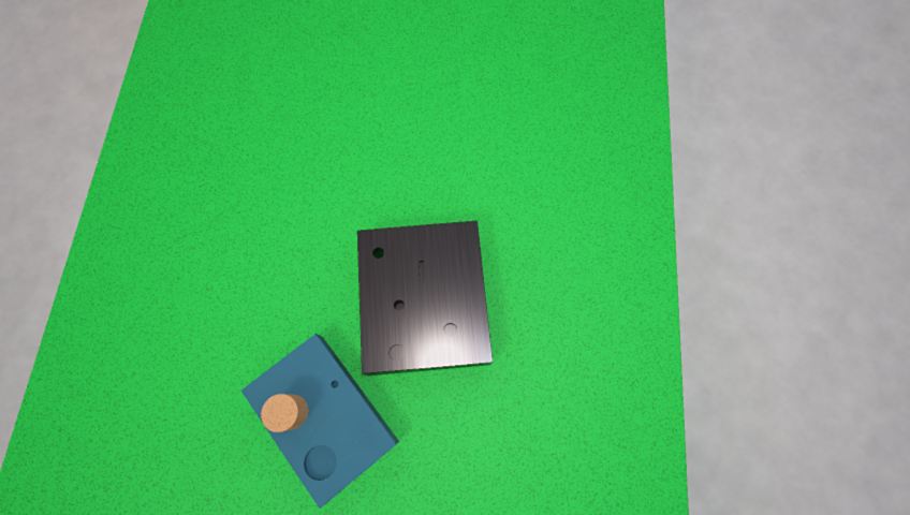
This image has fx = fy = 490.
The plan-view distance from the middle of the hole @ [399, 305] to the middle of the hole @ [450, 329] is 4.7cm.
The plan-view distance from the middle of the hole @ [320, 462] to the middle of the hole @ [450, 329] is 14.3cm.
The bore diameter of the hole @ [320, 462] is 2.5cm.
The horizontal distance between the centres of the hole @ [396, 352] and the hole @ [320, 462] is 10.1cm.
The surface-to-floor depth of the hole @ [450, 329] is 0.7cm.
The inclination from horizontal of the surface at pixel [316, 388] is 0 degrees.
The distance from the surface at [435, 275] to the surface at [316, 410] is 14.4cm.
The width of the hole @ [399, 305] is 0.9cm.
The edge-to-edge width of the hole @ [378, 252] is 1.0cm.
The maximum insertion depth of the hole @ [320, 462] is 0.6cm.
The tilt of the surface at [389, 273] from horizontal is 0 degrees.
